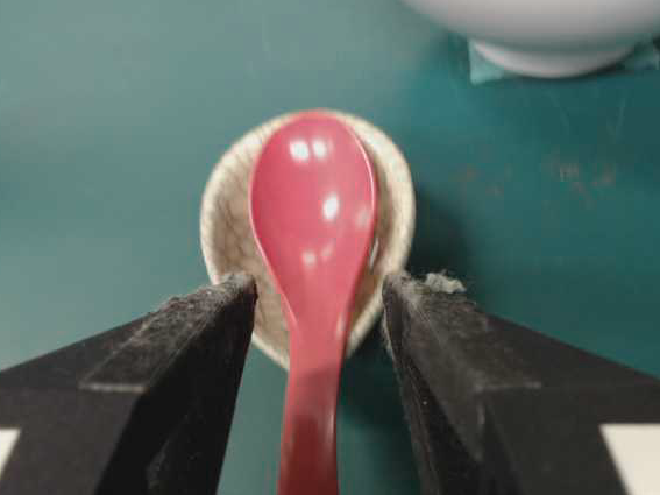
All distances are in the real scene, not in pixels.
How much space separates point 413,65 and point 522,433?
0.225 metres

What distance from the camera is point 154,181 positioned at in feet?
0.883

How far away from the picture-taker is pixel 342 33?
306 mm

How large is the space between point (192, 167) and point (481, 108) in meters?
0.104

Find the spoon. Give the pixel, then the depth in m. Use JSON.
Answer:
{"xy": [311, 226], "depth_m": 0.216}

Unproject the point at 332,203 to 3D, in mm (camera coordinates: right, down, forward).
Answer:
(1, -13, 219)

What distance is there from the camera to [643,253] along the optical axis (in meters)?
0.219

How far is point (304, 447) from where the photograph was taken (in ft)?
0.532

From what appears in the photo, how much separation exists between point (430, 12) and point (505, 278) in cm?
8.4

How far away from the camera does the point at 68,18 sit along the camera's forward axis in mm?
345

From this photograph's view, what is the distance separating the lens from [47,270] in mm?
250

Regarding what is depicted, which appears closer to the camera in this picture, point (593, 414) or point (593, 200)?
point (593, 414)

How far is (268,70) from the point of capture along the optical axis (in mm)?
298

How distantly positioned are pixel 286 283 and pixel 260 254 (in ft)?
0.079

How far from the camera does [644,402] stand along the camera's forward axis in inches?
3.31

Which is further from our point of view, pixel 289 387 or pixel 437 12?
pixel 437 12

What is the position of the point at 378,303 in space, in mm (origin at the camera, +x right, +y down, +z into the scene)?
(13, 14, 196)

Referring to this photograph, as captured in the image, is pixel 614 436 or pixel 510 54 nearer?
pixel 614 436
